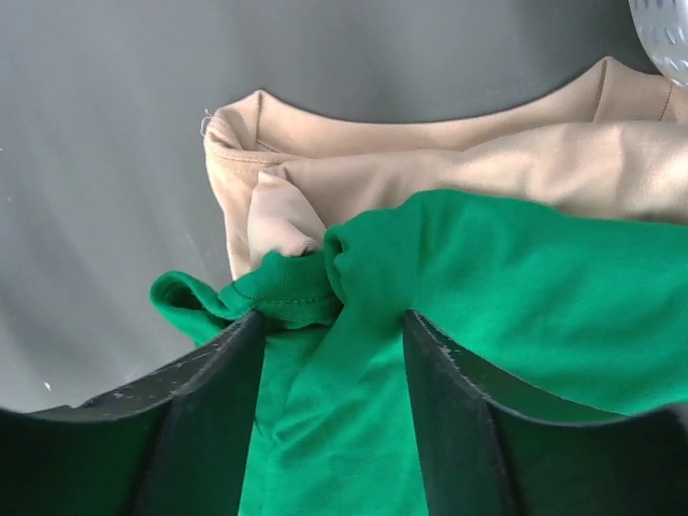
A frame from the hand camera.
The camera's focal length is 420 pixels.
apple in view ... No
